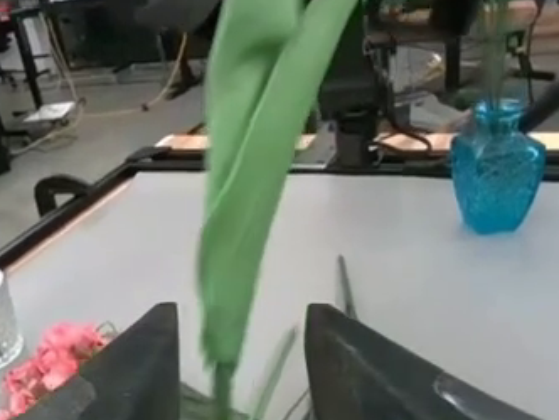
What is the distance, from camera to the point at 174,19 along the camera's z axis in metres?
0.165

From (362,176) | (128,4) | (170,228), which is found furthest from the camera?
(362,176)

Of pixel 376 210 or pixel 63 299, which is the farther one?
pixel 376 210

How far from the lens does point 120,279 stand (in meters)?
0.588

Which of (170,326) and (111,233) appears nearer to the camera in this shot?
(170,326)

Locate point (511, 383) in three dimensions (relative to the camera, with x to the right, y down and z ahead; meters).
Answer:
(0.161, 0.124, 0.409)

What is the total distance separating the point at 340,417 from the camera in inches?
3.42

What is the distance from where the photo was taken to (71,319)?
52.6 centimetres

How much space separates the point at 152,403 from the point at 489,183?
549 mm

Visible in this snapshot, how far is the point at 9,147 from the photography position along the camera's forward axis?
3950 mm

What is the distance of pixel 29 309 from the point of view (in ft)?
1.807

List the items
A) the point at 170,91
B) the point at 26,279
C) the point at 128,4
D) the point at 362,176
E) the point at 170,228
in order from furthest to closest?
the point at 170,91 → the point at 362,176 → the point at 170,228 → the point at 26,279 → the point at 128,4

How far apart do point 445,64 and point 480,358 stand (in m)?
3.123

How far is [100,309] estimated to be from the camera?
1.763ft

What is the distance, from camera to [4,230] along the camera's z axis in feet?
9.273

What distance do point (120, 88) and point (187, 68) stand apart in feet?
2.265

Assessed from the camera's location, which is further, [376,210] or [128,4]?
[376,210]

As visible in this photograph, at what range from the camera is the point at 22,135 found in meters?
4.063

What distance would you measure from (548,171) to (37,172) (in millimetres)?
3456

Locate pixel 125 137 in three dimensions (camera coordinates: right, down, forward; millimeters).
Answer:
(-1143, -535, 3932)

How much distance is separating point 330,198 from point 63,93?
474.4 centimetres

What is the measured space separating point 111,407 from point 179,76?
5.045 metres

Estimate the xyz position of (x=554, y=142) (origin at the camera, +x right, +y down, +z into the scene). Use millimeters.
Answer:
(353, -86, 780)
